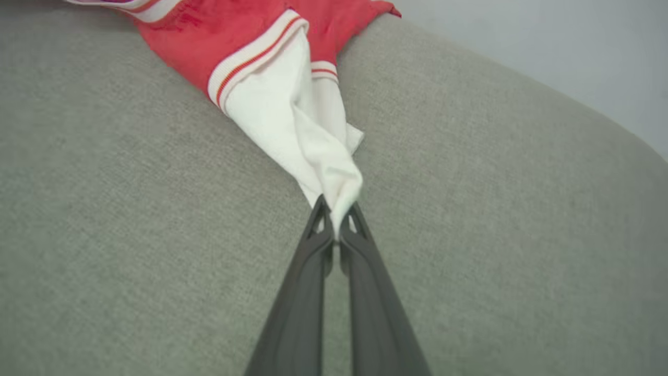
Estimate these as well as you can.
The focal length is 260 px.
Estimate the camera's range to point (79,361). around 11.4 centimeters
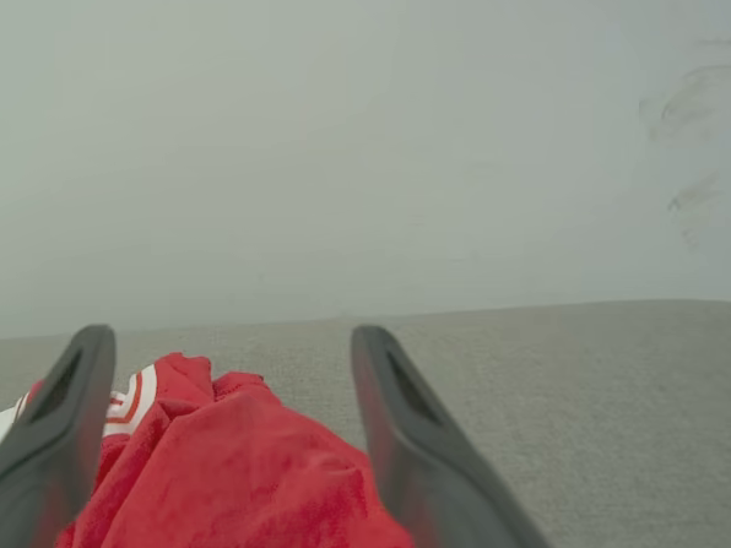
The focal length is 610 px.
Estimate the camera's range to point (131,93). around 58.7 centimeters
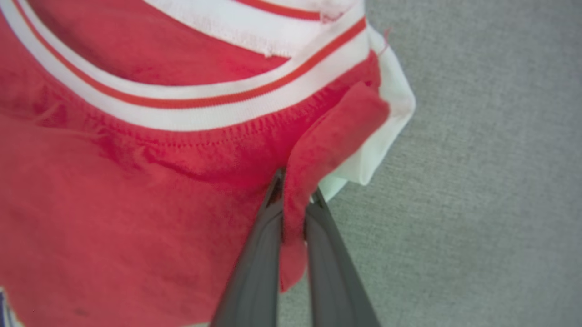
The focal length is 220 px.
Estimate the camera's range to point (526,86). around 10.2 centimeters
